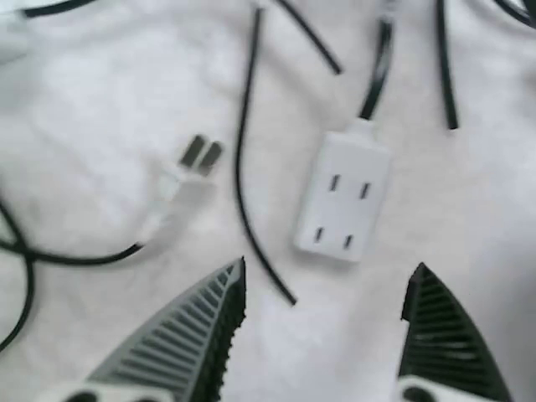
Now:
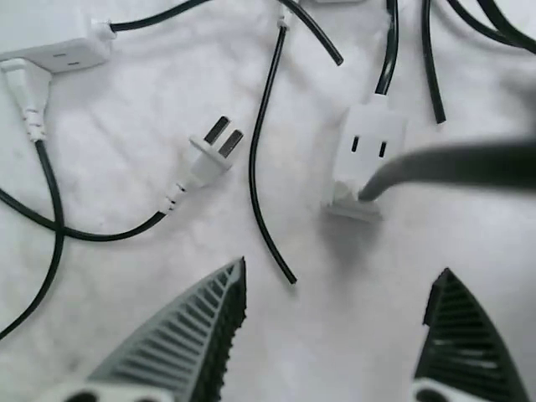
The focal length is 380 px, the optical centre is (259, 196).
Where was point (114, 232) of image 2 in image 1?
[91, 256]
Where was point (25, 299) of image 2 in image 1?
[7, 319]
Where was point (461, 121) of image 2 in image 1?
[474, 121]
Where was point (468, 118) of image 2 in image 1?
[482, 118]
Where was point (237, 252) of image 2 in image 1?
hidden
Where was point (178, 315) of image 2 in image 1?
on the gripper
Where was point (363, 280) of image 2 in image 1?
[359, 286]
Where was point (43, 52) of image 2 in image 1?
out of view
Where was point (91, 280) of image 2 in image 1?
[74, 301]
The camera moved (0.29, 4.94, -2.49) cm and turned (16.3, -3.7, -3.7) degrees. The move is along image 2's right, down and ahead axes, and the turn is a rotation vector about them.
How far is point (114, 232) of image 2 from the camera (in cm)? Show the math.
In image 1: (91, 256)
Lens distortion: small
Without the rotation = (91, 256) rotated by (-16.3, 3.7, 3.7) degrees = (99, 360)
Disparity in y = 360 − 232 = 128 px
Pixels from centre = 360 − 196 = 164 px
Depth = (focal length × move down − pixels from centre × move ahead) / disparity = (380 × 4.94 − 164 × (-2.49)) / 128 = (1877.2 − (-408.36)) / 128 = 2285.56 / 128 = 17.9 cm
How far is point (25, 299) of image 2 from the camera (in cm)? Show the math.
In image 1: (7, 319)
Lens distortion: small
Without the rotation = (7, 319) rotated by (-16.3, 3.7, 3.7) degrees = (-2, 427)
Disparity in y = 427 − 299 = 128 px
Pixels from centre = 427 − 196 = 231 px
Depth = (focal length × move down − pixels from centre × move ahead) / disparity = (380 × 4.94 − 231 × (-2.49)) / 128 = (1877.2 − (-575.19)) / 128 = 2452.39 / 128 = 19.2 cm
